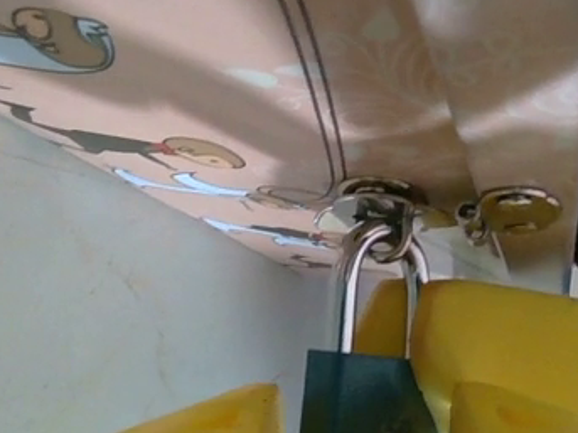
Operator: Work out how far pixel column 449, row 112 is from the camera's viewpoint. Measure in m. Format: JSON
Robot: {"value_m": 0.081}
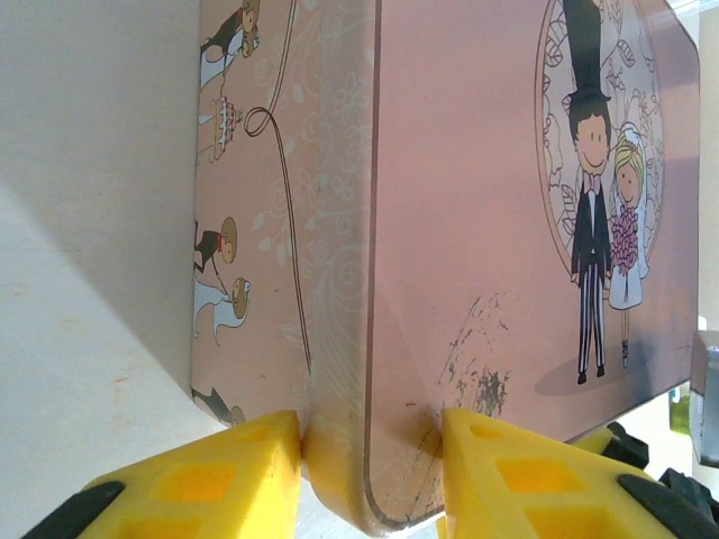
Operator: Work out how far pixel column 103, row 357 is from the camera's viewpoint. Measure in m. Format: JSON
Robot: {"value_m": 0.126}
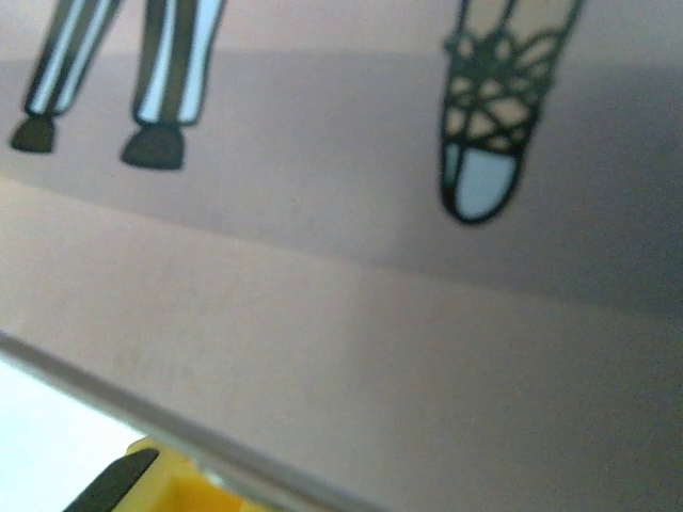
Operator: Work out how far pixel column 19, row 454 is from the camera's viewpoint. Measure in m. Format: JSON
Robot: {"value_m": 0.159}
